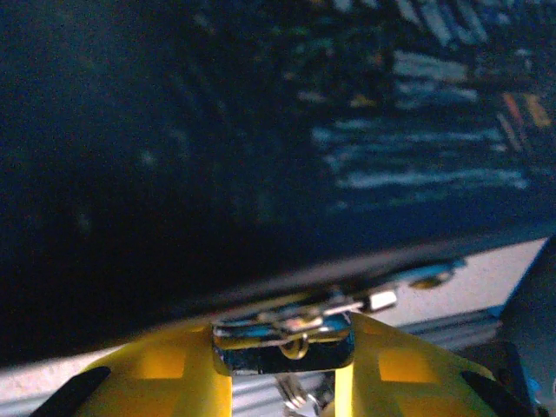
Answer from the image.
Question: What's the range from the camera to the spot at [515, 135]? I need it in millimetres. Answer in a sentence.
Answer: From the viewpoint of this photo, the spot at [515, 135] is 63 mm away.

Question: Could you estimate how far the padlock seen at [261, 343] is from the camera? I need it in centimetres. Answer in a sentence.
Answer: The padlock seen at [261, 343] appears at a camera distance of 7.4 cm.

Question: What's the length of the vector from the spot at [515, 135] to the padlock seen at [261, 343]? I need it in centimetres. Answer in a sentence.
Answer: The estimated distance from the padlock seen at [261, 343] to the spot at [515, 135] is 6.6 cm.

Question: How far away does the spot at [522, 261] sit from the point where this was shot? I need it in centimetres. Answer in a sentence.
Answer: The spot at [522, 261] appears at a camera distance of 53.9 cm.

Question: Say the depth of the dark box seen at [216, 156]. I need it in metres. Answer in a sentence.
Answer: The depth of the dark box seen at [216, 156] is 0.051 m.

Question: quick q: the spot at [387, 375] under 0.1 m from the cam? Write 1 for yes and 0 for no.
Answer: 1

